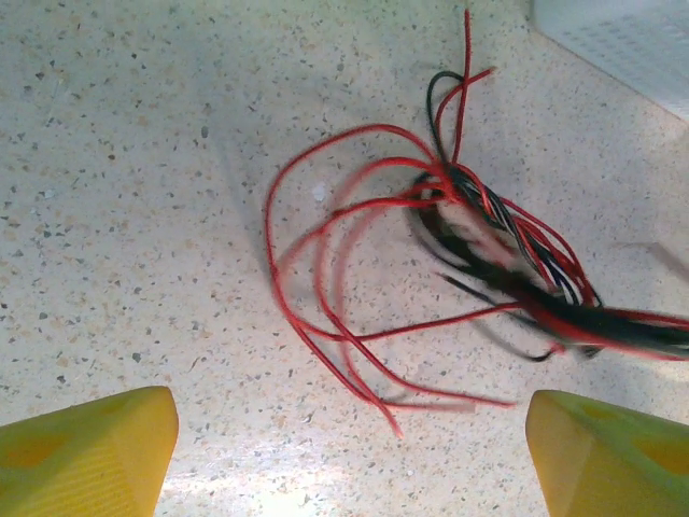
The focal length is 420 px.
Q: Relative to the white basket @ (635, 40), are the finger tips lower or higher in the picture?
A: In the picture, the finger tips appear lower than the white basket @ (635, 40).
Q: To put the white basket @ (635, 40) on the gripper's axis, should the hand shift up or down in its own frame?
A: The gripper should go up.
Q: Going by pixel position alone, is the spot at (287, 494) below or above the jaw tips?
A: In the picture, the spot at (287, 494) is below the jaw tips.
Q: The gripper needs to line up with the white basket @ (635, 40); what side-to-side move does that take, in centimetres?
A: That's 18.8 cm right.
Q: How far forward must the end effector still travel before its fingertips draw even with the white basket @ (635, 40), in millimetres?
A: The white basket @ (635, 40) is 247 mm ahead.
